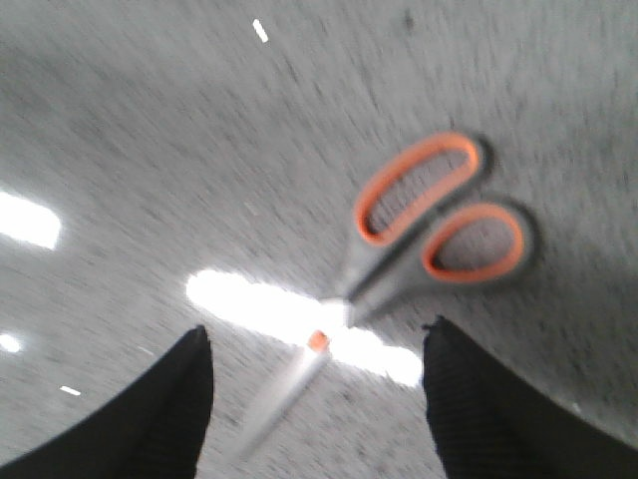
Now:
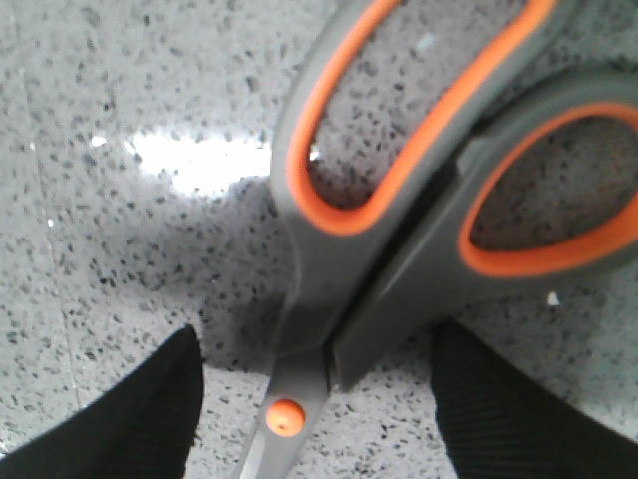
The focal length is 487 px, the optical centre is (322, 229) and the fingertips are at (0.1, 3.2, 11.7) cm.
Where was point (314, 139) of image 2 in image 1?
[372, 206]
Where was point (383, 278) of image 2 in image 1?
[385, 269]
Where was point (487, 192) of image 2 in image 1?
[441, 238]
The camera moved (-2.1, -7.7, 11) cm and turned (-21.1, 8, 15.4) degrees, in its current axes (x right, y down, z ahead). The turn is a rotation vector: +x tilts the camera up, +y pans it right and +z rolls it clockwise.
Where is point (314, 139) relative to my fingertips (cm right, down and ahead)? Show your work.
Same point in image 1: (372, 206)
Lens distortion: small
Without the rotation = (372, 206) rotated by (21.1, -8, -15.4) degrees = (271, 12)
Parallax in y = 12 − 139 = -127 px
Pixels from centre = 12 − 229 = -217 px
Depth = (focal length × move down − pixels from centre × move ahead) / parallax = (487 × (-7.7) − (-217) × 11) / (-127) = (-3749.9 − (-2387)) / (-127) = -1362.9 / (-127) = 10.7 cm
Right of the camera = (x − centre x) × depth / focal length = (314 − 322) × 10.7 / 487 = -0.2 cm
Down from the camera = (y − centre y) × depth / focal length = (139 − 229) × 10.7 / 487 = -2.0 cm
From the fingertips = (right, down, depth) − fingertips = (-0.2, -2.0, 10.7) − (0.1, 3.2, 11.7) = (-0.3, -5.2, -1.0) cm
Between the fingers? no
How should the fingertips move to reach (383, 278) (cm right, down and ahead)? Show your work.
Same point in image 1: (385, 269)
Lens distortion: small
Without the rotation = (385, 269) rotated by (21.1, -8, -15.4) degrees = (302, 78)
Parallax in y = 78 − 278 = -200 px
Pixels from centre = 78 − 229 = -151 px
Depth = (focal length × move down − pixels from centre × move ahead) / parallax = (487 × (-7.7) − (-151) × 11) / (-200) = (-3749.9 − (-1661)) / (-200) = -2088.9 / (-200) = 10.4 cm
Right of the camera = (x − centre x) × depth / focal length = (383 − 322) × 10.4 / 487 = 1.3 cm
Down from the camera = (y − centre y) × depth / focal length = (278 − 229) × 10.4 / 487 = 1.0 cm
From the fingertips = (right, down, depth) − fingertips = (1.3, 1.0, 10.4) − (0.1, 3.2, 11.7) = (1.2, -2.2, -1.3) cm
Between the fingers? no
